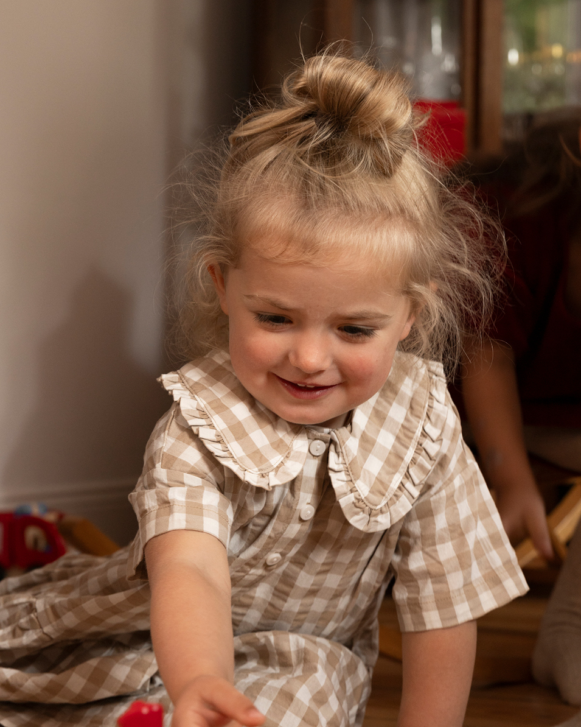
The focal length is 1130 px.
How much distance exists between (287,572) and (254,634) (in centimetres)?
6

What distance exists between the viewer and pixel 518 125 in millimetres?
2153

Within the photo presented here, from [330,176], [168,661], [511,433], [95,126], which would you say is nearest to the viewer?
[168,661]

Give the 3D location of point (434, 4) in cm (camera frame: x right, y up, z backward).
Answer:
(28, 68, -214)

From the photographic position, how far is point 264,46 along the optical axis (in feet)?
7.37

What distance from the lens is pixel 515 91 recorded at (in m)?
2.16

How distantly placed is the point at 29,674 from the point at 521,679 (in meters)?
0.59

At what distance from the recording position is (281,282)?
744 millimetres

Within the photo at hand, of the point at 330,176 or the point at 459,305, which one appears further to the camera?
the point at 459,305

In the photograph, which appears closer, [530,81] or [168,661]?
[168,661]

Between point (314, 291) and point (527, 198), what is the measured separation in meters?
0.68

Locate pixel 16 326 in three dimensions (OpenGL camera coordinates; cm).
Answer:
(-44, 6, -182)

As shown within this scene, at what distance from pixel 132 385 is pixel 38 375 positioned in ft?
0.88

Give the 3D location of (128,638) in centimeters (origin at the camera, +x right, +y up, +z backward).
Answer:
(-13, -22, -90)

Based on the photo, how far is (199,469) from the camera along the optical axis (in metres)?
0.78

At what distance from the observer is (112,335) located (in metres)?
2.04

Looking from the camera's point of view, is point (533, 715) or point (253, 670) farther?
point (533, 715)

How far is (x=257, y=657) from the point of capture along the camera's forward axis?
2.89 feet

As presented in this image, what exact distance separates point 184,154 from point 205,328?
1.33m

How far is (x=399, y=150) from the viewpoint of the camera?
0.79 m

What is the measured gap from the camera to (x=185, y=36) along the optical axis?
86.4 inches

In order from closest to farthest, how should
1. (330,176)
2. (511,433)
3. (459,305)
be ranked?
1. (330,176)
2. (459,305)
3. (511,433)

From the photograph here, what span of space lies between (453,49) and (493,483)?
1.18 metres
